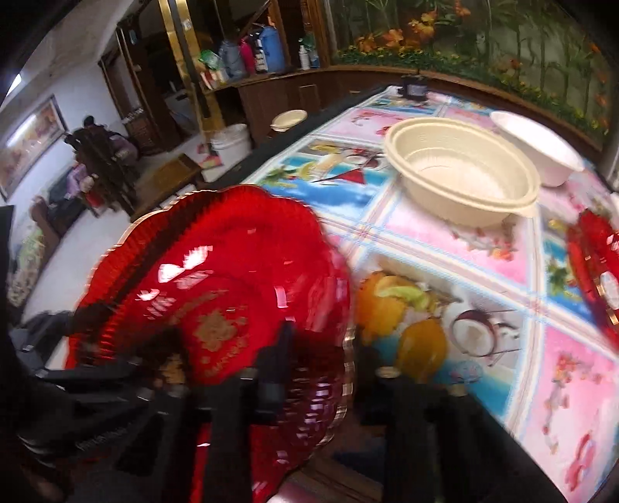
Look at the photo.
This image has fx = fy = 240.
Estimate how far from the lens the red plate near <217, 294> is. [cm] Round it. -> 16 cm
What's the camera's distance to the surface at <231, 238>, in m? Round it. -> 0.17 m
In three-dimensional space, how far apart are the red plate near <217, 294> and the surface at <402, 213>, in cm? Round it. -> 15 cm
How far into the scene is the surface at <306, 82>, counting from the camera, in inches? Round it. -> 43 in
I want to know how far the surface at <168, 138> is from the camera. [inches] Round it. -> 107 in
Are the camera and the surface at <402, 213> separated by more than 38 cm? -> no
